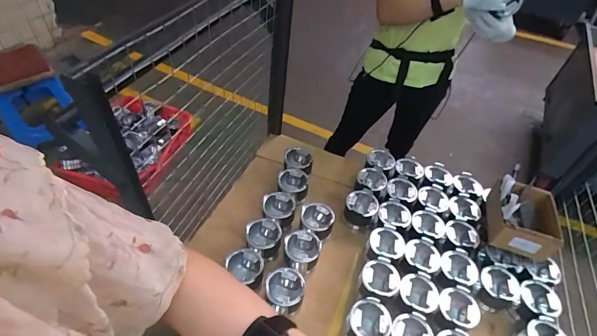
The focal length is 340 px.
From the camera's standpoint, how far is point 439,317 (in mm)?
847

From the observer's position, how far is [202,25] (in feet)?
2.58

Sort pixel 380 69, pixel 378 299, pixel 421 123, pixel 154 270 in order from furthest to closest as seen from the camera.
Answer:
1. pixel 421 123
2. pixel 380 69
3. pixel 378 299
4. pixel 154 270

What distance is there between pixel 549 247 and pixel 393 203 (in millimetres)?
417

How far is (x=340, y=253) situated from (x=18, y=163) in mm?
942

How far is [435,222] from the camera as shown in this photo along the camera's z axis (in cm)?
103.6

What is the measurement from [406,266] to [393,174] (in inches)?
14.88

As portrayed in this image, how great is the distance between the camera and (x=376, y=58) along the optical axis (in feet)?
4.06

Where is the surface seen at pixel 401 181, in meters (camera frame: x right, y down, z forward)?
(0.342, 0.046, 1.143)

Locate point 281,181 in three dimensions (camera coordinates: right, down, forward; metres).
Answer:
(-0.055, 0.046, 1.135)

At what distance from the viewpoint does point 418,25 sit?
1055mm

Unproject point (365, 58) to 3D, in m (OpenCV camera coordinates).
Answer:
(0.256, -0.414, 1.306)

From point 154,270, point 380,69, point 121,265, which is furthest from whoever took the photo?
point 380,69

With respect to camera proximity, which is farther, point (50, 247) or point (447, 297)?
point (447, 297)

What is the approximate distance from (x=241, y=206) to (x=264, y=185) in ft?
0.40

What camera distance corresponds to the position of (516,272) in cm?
96.2

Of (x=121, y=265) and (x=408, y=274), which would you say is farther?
(x=408, y=274)

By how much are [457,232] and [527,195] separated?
0.749ft

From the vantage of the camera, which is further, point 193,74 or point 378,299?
point 378,299

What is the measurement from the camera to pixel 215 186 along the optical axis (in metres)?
1.11

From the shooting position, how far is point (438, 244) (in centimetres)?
100.4

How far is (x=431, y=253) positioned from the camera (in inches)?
38.38

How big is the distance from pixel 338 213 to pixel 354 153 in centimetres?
96.1
